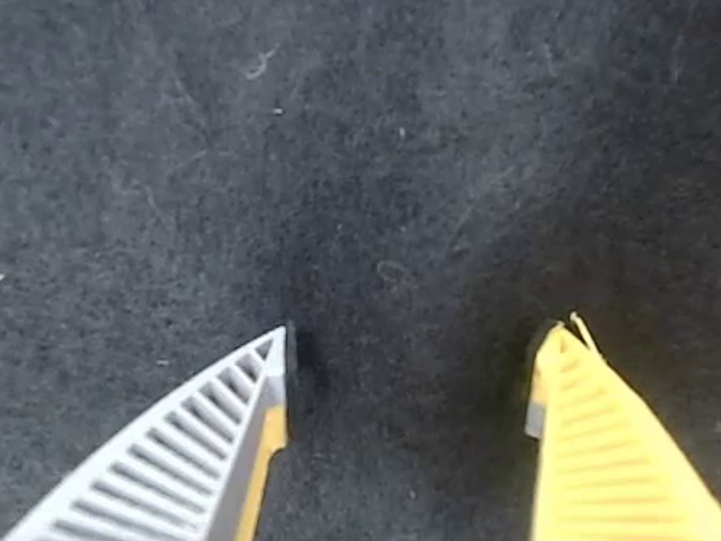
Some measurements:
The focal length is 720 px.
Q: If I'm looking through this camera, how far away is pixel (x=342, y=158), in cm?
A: 12.5 cm
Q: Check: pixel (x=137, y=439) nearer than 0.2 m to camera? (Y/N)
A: Y
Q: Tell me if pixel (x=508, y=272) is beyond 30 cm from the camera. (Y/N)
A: N
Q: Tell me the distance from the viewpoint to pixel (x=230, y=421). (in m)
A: 0.106 m
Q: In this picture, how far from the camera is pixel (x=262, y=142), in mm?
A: 124 mm
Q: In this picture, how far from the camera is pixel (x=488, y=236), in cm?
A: 12.9 cm
